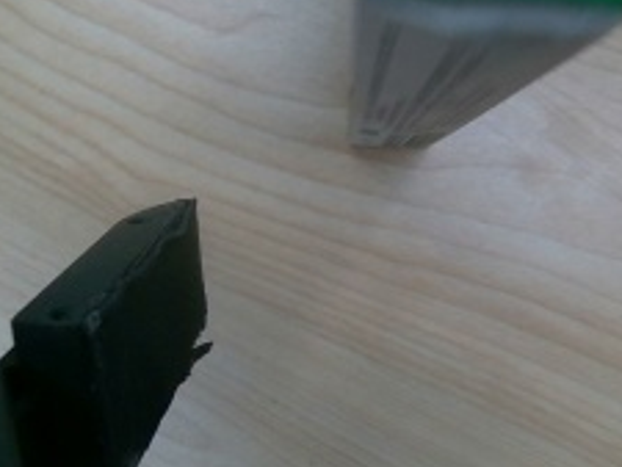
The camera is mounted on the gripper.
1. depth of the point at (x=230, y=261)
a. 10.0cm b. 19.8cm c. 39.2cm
b. 19.8cm
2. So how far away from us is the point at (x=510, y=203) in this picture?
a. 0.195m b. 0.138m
a. 0.195m
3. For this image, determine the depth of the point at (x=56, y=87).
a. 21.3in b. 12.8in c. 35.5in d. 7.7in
d. 7.7in
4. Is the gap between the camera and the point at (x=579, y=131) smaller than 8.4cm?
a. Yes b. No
b. No
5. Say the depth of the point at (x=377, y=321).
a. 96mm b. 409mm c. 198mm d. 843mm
c. 198mm
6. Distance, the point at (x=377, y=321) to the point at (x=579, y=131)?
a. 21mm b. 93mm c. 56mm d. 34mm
b. 93mm
